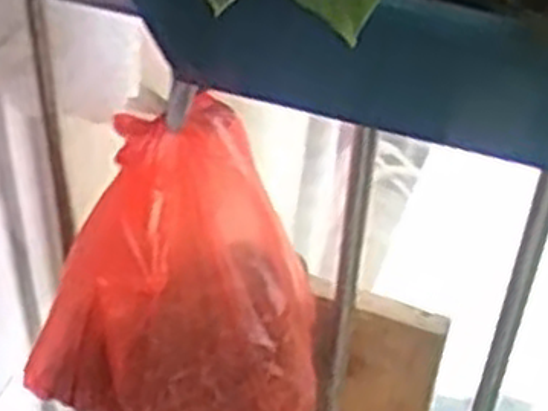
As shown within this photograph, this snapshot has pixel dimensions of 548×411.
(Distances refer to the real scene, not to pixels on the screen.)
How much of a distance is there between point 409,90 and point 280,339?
0.323 m

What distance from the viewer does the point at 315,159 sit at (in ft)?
3.632

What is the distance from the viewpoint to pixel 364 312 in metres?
0.918

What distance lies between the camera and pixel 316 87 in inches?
24.10

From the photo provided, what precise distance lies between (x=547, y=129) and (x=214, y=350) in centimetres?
36.8

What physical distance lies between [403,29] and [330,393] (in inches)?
20.50

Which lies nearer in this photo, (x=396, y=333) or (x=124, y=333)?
(x=124, y=333)

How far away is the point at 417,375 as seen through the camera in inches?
37.06

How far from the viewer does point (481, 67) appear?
0.536 meters

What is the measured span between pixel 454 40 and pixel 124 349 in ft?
1.401

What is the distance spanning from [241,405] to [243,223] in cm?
16.7

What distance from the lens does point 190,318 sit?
32.43 inches

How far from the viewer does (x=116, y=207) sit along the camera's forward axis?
29.52 inches

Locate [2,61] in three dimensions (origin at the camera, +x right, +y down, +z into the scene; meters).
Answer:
(-0.229, -0.120, 0.853)

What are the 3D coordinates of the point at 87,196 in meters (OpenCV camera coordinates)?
(-0.178, -0.009, 0.967)

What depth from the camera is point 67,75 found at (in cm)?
89.6

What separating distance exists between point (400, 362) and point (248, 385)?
0.522ft

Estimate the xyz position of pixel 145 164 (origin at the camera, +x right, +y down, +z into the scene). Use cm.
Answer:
(-9.2, -2.9, 72.6)

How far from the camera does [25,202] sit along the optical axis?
107.1 centimetres
